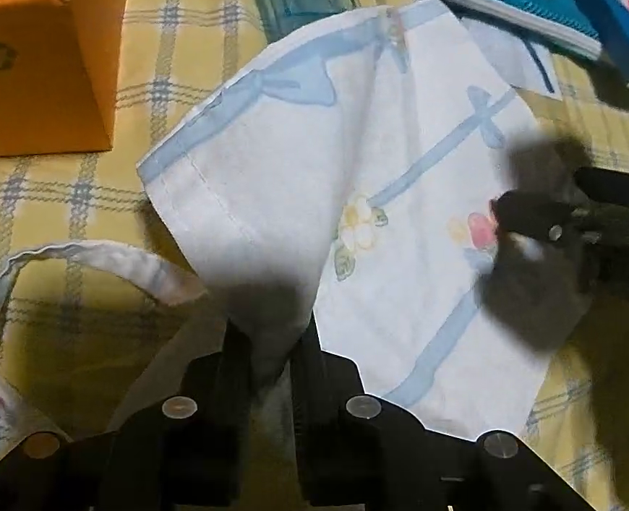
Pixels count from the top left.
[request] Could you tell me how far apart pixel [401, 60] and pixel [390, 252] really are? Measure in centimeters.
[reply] About 9.2 cm.
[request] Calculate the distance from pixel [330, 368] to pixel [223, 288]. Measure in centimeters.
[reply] About 3.5 cm.
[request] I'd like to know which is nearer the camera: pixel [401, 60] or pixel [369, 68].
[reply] Pixel [369, 68].
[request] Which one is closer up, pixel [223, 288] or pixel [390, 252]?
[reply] Pixel [223, 288].
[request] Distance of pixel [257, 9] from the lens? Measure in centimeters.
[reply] About 19.1 cm.
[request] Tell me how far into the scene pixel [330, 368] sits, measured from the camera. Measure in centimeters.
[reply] About 9.5 cm.
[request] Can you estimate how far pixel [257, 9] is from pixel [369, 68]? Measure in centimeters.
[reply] About 8.9 cm.
